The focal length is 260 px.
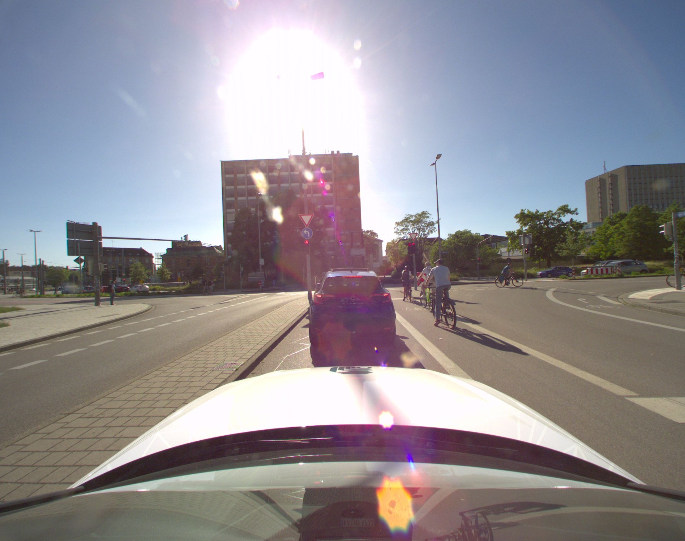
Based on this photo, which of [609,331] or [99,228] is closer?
[609,331]

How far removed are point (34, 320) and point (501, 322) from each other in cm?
1975

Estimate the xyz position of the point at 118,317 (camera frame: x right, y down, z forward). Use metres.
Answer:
(-9.78, 2.03, 10.94)

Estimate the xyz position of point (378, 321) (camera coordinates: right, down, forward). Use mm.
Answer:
(591, 998, 4911)

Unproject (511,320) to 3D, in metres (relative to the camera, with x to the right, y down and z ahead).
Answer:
(4.77, 1.47, 7.44)

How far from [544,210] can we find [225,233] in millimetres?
80953

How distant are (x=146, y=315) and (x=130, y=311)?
7.13 feet

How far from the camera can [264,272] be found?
57.1 meters

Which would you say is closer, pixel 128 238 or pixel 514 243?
pixel 128 238

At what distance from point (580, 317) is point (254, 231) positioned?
164 feet

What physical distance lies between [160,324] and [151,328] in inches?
20.4

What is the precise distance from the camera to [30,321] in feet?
39.7

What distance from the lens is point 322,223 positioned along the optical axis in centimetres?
5472

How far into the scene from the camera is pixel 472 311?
8.99 m

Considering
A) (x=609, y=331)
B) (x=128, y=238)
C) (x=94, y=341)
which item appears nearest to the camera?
(x=609, y=331)

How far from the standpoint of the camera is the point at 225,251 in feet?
260

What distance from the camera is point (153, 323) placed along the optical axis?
888cm

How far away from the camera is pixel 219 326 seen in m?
7.70

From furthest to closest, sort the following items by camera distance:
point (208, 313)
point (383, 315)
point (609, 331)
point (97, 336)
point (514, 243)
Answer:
point (514, 243)
point (208, 313)
point (97, 336)
point (609, 331)
point (383, 315)

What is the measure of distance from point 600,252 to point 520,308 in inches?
2105

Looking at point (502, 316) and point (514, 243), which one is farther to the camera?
point (514, 243)

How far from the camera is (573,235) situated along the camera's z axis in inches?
1407

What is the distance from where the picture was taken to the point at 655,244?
44.5 metres
